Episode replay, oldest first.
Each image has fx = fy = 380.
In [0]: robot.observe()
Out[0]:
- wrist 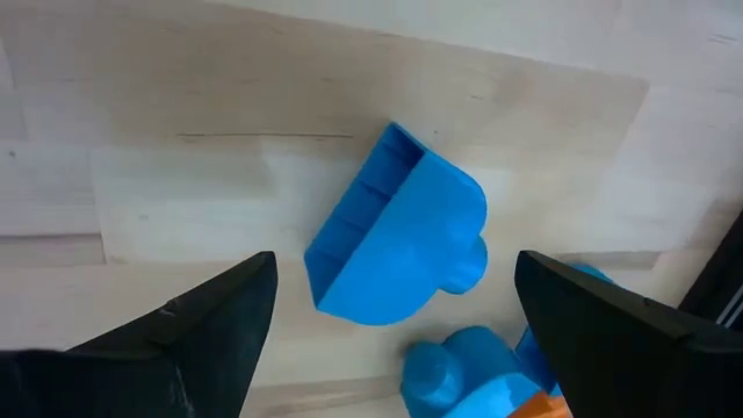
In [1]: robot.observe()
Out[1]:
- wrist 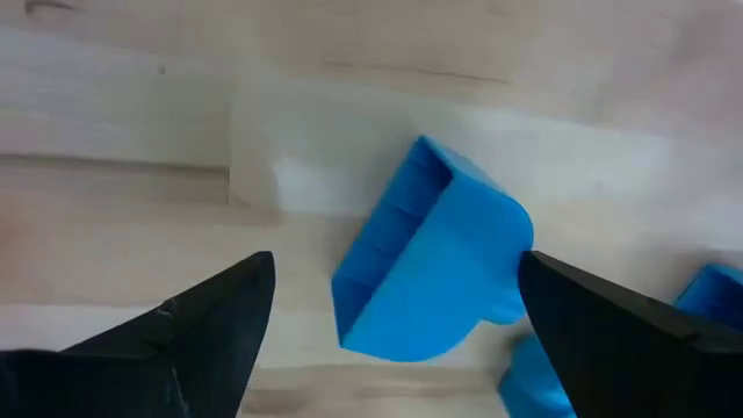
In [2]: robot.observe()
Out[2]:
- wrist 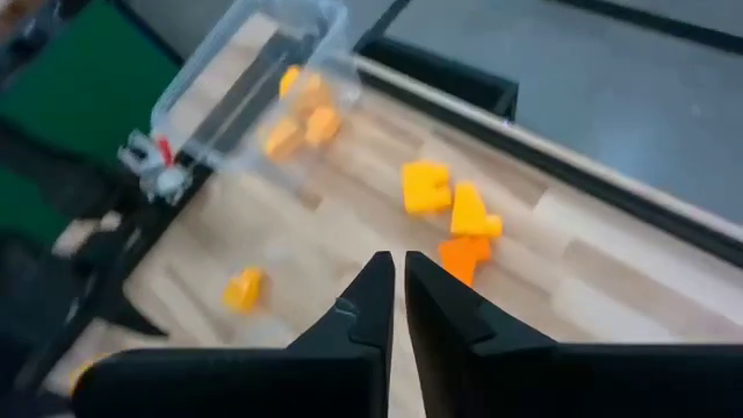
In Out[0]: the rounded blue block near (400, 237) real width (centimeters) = 6.0
